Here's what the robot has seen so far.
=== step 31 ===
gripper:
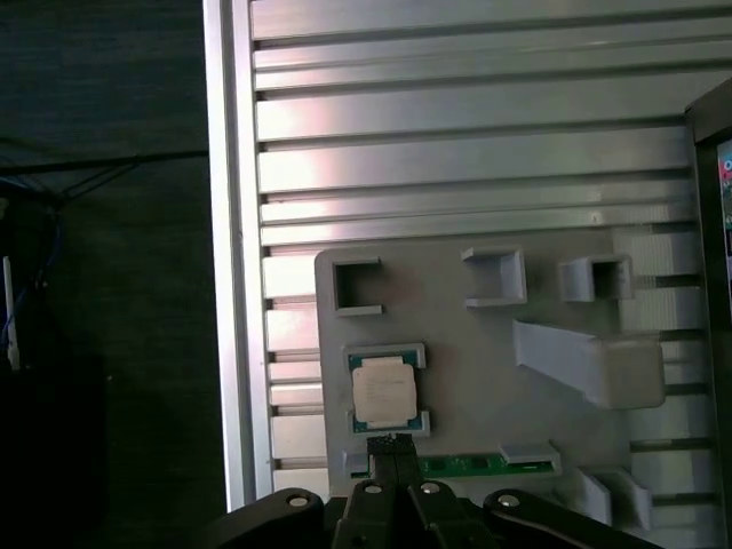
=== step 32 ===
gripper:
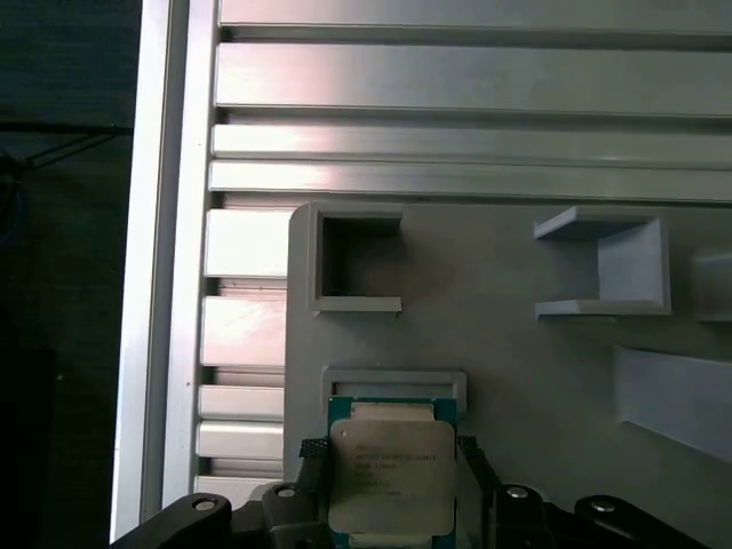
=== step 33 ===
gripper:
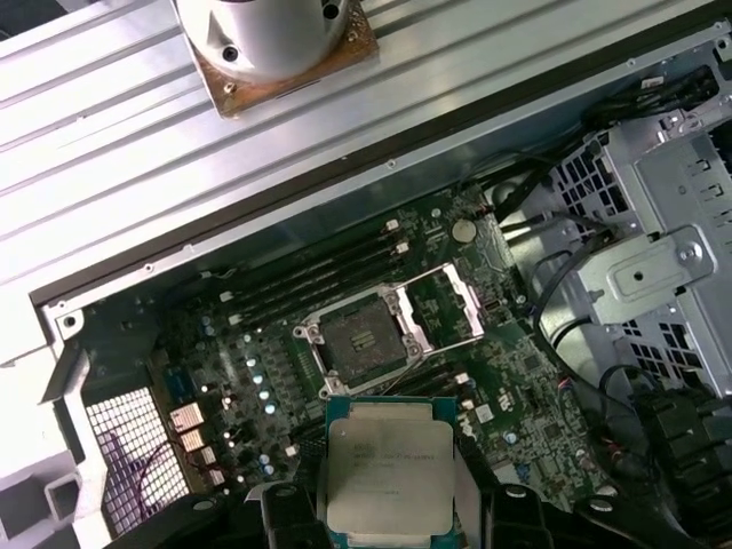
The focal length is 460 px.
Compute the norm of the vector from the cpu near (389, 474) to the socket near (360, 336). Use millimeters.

Approx. 227 mm.

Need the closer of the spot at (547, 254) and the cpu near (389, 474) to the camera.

The cpu near (389, 474).

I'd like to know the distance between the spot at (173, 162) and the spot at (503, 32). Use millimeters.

Approx. 327 mm.

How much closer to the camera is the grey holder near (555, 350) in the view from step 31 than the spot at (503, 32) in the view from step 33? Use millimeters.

157 mm.

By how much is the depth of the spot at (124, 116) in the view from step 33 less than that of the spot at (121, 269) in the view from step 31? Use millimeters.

786 mm.

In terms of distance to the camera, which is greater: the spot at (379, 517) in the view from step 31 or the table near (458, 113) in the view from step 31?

The table near (458, 113) in the view from step 31.

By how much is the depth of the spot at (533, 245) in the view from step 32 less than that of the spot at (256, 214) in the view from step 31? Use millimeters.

145 mm.

